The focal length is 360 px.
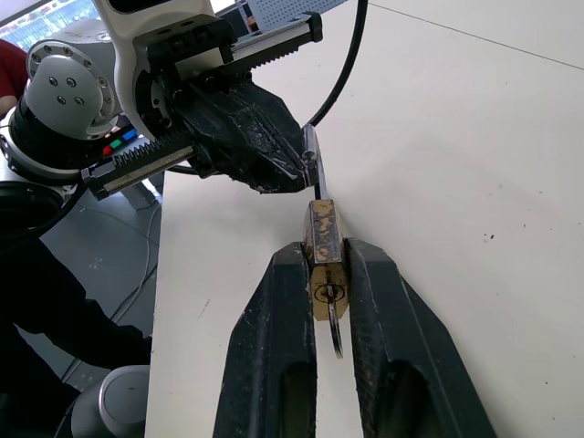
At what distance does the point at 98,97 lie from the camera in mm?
210

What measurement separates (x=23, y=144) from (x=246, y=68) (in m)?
0.183

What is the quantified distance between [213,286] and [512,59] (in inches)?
12.64

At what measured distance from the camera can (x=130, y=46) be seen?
136 millimetres

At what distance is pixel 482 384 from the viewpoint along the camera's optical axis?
0.154 metres

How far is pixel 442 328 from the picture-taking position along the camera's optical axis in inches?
2.61

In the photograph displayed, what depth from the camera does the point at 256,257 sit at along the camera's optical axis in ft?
0.848

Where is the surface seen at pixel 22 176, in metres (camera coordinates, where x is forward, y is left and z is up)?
(0.252, 0.190, 0.031)

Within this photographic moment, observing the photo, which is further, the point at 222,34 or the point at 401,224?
the point at 401,224

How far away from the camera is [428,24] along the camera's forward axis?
16.76 inches

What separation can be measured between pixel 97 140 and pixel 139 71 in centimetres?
13.0

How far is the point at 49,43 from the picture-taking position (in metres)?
0.196

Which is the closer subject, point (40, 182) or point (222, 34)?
point (222, 34)

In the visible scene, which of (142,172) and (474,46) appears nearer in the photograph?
(142,172)

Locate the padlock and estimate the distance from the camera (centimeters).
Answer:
(322, 240), 9.3 centimeters

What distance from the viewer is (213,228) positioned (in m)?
0.300

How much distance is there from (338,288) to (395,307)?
0.078 feet

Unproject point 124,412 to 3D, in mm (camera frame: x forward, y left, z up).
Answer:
(333, 154, -183)
